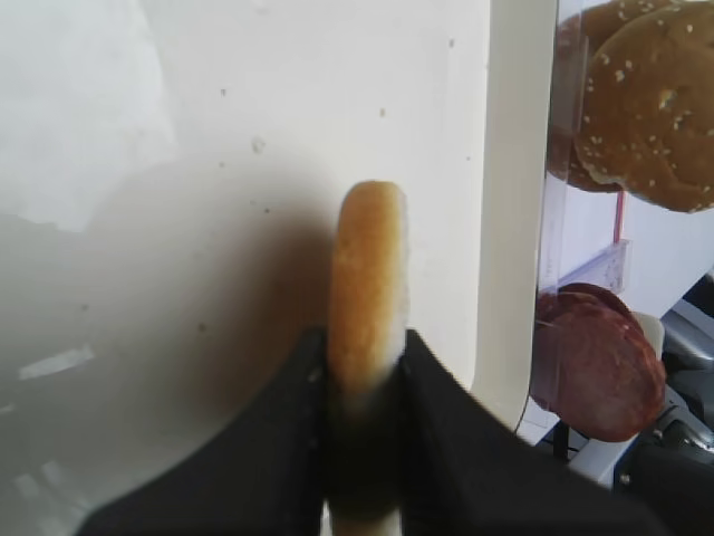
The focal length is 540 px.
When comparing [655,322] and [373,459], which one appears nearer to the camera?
[373,459]

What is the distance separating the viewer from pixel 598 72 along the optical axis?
0.224 meters

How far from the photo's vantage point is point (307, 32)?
0.514ft

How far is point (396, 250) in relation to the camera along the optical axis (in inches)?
4.09

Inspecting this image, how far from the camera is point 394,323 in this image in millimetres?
99

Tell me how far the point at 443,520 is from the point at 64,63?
0.360 ft

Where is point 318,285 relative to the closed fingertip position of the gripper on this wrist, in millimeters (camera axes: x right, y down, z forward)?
(-14, -14, 56)

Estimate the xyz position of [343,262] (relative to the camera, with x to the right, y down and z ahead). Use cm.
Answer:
(-0.3, 0.4, 10.4)

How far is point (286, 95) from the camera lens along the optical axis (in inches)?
6.08

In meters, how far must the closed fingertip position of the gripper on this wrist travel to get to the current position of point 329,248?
0.063

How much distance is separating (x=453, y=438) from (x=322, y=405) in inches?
1.14

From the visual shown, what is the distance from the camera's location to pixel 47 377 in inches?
4.75

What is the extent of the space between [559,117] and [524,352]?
0.348ft

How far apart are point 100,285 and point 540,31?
7.29 inches

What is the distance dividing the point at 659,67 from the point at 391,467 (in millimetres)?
192

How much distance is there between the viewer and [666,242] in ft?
1.629

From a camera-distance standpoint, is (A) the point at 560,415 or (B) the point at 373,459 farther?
(A) the point at 560,415

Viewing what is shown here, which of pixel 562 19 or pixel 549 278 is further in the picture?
pixel 549 278

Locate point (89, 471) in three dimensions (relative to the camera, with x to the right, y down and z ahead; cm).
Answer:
(-6.4, 5.5, 13.2)

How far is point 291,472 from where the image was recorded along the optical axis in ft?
0.219

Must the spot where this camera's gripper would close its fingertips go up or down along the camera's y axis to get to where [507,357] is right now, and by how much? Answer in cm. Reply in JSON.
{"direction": "down", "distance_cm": 2.7}

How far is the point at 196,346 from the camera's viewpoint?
0.147 meters

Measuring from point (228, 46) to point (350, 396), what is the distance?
0.093 m

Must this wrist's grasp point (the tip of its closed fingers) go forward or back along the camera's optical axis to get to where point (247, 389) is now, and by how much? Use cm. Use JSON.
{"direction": "forward", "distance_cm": 4.2}

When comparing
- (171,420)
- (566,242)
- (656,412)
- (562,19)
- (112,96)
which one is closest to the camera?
(112,96)

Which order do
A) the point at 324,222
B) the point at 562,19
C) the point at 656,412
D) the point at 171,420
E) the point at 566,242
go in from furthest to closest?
the point at 566,242, the point at 656,412, the point at 562,19, the point at 324,222, the point at 171,420

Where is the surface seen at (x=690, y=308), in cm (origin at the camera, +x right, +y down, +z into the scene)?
(68.7, 13.9, 114.4)
